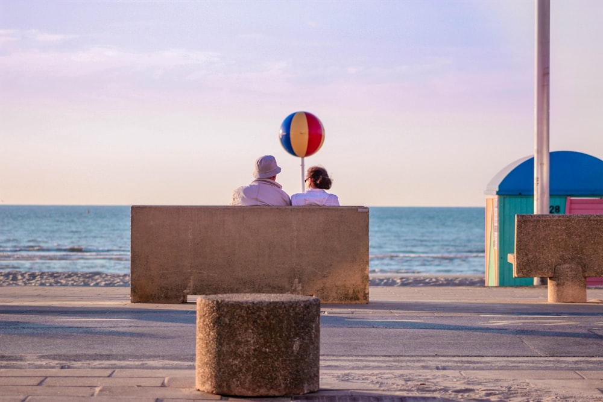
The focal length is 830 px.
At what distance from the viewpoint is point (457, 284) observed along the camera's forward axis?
890 inches

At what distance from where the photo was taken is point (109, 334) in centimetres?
757

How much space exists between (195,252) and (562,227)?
4562mm

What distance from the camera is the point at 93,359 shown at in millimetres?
6422

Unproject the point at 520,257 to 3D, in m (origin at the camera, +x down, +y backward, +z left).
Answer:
(0.71, -10.36, -2.73)

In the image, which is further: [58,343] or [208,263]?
[208,263]

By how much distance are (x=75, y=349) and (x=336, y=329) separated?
8.06 feet

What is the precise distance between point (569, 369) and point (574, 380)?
1.46 feet

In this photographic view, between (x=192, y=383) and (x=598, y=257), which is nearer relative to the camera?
(x=192, y=383)

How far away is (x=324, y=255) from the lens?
1001 cm

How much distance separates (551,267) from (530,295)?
2.33 meters

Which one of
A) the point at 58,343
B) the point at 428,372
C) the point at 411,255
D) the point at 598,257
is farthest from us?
the point at 411,255

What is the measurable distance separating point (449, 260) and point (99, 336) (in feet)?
154

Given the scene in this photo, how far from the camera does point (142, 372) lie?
5.84 meters

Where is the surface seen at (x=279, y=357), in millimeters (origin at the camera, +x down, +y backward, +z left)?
(947, -5000, 133)

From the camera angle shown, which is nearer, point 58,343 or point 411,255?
point 58,343

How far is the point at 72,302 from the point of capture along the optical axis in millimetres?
10578

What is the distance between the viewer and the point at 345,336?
24.7 feet

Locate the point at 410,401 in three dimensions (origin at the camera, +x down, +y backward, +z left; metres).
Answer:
(1.22, -5.04, -0.67)

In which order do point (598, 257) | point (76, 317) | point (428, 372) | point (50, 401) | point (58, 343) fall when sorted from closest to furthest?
1. point (50, 401)
2. point (428, 372)
3. point (58, 343)
4. point (76, 317)
5. point (598, 257)

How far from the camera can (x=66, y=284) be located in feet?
69.7

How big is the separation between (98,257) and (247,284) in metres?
43.2

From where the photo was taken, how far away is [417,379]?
224 inches
